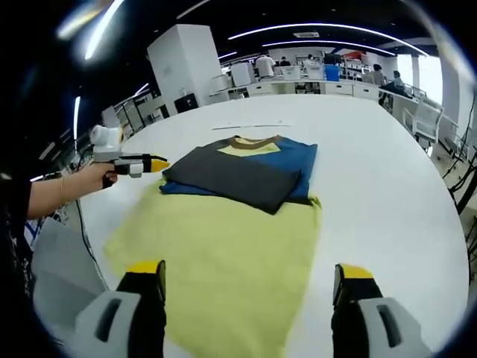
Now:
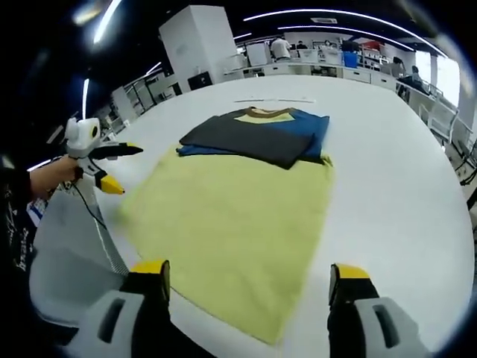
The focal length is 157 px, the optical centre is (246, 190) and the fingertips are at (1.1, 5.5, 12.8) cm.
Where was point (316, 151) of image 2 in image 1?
[303, 191]
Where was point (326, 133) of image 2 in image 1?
[313, 165]
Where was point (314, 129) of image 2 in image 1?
[301, 163]
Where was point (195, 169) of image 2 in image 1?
[178, 212]
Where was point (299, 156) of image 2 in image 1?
[286, 199]
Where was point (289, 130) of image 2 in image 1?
[274, 165]
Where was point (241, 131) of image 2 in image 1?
[224, 167]
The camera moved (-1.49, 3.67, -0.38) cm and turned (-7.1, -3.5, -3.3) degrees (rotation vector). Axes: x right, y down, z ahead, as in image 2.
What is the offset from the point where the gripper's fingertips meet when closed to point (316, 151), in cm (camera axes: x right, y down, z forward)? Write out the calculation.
In image 1: (303, 191)
Lens distortion: too large to triangulate
Depth by eye ≈ 21.9 cm
Right of the camera ≈ 10.7 cm
Down from the camera ≈ -6.0 cm
From the fingertips = (right, down, depth) - fingertips = (10.7, -6.0, 21.9) - (1.1, 5.5, 12.8) = (9.6, -11.5, 9.1) cm
Between the fingers? no
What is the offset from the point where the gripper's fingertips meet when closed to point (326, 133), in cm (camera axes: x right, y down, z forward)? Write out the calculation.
In image 1: (313, 165)
Lens distortion: too large to triangulate
Depth by eye ≈ 26.1 cm
Right of the camera ≈ 15.3 cm
Down from the camera ≈ -11.1 cm
From the fingertips = (right, down, depth) - fingertips = (15.3, -11.1, 26.1) - (1.1, 5.5, 12.8) = (14.2, -16.6, 13.3) cm
Between the fingers? no
